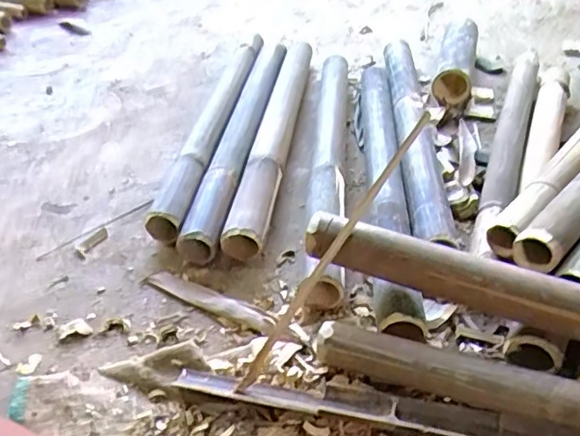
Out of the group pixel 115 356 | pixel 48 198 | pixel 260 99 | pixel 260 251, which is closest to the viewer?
pixel 115 356

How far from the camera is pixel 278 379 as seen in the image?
2.027 ft

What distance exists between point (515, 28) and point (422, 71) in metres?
0.341

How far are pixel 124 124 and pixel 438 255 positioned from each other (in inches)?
26.74

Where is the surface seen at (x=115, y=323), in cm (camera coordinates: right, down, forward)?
(-21.4, 12.9, 70.6)

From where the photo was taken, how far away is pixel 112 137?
102.1 centimetres

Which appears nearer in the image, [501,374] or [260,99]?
[501,374]

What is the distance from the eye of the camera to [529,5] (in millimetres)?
1467

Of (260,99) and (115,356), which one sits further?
(260,99)

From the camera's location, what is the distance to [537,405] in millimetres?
534

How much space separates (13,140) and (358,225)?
2.336 ft

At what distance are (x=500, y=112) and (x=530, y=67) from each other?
158 mm

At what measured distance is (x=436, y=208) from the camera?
76.6 cm

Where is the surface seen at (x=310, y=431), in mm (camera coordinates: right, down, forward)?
(21, 213, 578)

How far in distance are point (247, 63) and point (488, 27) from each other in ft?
1.984

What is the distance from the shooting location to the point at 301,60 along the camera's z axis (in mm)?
1165

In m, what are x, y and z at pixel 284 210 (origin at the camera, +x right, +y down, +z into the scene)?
(-0.009, -0.011, 0.865)

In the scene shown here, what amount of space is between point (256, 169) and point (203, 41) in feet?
1.968

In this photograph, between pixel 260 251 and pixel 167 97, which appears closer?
pixel 260 251

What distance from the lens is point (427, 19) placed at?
54.94 inches

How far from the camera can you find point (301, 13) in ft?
4.654

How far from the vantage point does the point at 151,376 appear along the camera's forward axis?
0.634 meters

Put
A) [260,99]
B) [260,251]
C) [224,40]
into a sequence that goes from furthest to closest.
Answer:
[224,40]
[260,99]
[260,251]
